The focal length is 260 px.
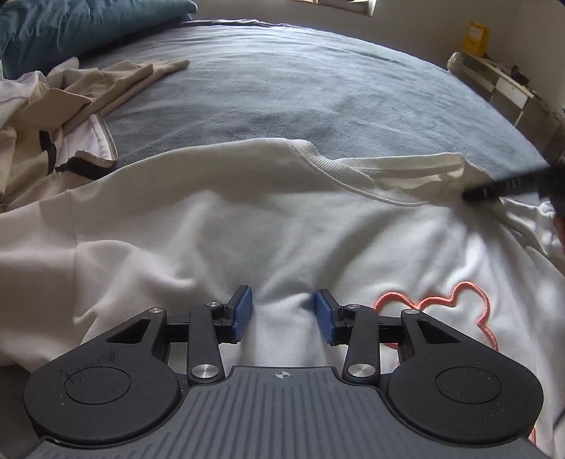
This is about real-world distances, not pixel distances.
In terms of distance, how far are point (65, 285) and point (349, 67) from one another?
60.3 cm

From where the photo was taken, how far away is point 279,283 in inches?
6.21

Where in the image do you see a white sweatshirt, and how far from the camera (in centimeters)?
(211, 219), 17.9 centimeters

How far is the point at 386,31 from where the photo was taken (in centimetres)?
128.2

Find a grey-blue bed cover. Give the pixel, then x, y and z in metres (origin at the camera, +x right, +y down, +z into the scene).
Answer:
(282,88), at (-0.004, -0.213, 0.350)

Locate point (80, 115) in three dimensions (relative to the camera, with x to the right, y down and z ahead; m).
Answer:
(-0.263, -0.151, 0.238)

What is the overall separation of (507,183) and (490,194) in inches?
0.99

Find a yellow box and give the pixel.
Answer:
[476, 38]

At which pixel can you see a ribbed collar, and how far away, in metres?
(325, 164), 0.219 metres

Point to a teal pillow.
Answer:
(71, 28)

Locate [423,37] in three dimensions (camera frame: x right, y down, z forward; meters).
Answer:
(0.934, -1.333, 1.248)

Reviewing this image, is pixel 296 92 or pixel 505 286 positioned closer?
pixel 505 286

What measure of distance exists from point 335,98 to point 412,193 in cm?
20.2

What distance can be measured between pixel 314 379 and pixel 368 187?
0.19 metres

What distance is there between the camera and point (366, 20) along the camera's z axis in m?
1.25

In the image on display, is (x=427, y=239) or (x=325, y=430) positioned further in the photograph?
(x=427, y=239)

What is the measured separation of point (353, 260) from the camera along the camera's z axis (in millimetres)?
177

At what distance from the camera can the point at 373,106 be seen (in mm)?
359

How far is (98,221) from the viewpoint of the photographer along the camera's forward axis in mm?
161

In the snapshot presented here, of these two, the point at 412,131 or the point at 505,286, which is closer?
the point at 505,286

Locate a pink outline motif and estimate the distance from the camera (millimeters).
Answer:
(459,293), 167 millimeters

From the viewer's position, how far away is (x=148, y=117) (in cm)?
26.7

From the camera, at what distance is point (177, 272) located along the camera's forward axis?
14.7 cm
